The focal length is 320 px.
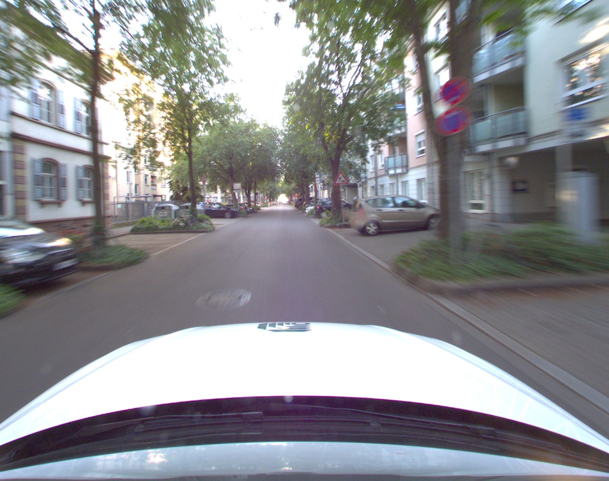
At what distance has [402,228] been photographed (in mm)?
13511

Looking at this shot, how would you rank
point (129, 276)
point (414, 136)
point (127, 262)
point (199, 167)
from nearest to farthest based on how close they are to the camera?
point (129, 276) → point (127, 262) → point (414, 136) → point (199, 167)

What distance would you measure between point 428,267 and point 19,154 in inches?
618

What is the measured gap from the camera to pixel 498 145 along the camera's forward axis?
12713 millimetres

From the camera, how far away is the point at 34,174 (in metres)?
13.0

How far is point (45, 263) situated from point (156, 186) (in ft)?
149

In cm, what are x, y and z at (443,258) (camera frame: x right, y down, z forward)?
(237, 27, 585)

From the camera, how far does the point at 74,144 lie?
15618 mm

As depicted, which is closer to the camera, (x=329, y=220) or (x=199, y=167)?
(x=329, y=220)

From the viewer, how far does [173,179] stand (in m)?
40.4

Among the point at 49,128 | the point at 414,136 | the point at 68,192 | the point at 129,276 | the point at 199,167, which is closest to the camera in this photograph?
the point at 129,276

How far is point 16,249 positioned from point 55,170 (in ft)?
38.1

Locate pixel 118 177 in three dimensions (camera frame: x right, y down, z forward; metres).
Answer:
(-21.95, -7.26, 35.66)

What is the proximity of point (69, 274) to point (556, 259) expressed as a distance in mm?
8822

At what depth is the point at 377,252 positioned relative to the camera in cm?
946

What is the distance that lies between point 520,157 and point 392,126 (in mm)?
5818

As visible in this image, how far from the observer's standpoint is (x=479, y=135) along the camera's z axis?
43.9 ft

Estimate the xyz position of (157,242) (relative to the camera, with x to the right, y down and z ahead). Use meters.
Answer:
(-6.50, 0.05, 13.78)

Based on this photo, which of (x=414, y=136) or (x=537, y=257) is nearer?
(x=537, y=257)

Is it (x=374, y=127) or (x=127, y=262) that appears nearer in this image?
(x=127, y=262)

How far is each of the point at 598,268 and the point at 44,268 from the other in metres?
9.65

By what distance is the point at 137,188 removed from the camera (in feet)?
136

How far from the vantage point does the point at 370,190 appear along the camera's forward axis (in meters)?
33.4
